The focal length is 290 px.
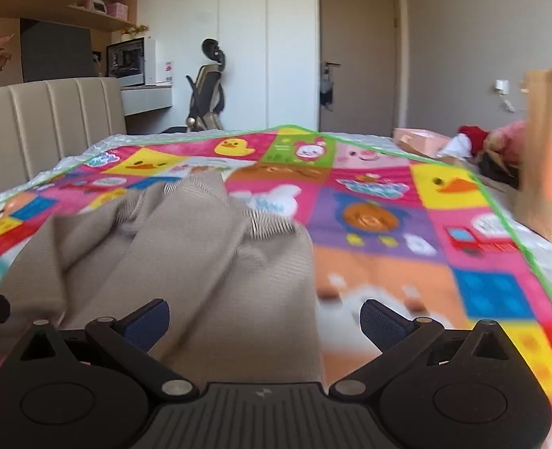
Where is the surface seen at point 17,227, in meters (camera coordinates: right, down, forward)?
(-0.453, 0.002, 0.366)

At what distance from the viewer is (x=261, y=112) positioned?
212.8cm

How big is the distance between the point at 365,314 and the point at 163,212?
0.286m

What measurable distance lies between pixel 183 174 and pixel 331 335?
500 millimetres

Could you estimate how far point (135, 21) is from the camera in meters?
1.785

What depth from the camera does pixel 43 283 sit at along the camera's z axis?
20.5cm

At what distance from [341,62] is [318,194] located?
7.972 feet

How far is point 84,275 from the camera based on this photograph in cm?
26.4

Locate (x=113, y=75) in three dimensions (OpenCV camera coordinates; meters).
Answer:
(-1.279, -1.195, 1.860)

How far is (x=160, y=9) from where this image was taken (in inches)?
69.07

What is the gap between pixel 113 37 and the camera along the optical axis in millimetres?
1774

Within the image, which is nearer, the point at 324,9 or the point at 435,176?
the point at 435,176

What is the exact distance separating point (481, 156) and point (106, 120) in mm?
1519

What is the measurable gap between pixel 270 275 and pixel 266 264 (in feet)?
0.056

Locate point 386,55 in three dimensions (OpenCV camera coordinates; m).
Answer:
(1.074, -1.624, 2.349)

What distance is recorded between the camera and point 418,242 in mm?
357

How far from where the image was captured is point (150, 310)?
0.103m

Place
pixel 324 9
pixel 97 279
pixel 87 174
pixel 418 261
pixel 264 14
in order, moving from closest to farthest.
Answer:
pixel 97 279 → pixel 418 261 → pixel 87 174 → pixel 264 14 → pixel 324 9

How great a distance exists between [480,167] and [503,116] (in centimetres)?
80.3

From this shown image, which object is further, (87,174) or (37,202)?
(87,174)

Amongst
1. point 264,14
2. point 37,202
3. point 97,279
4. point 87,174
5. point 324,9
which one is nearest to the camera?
point 97,279

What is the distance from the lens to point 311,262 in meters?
0.272

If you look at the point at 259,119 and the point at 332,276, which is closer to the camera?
the point at 332,276
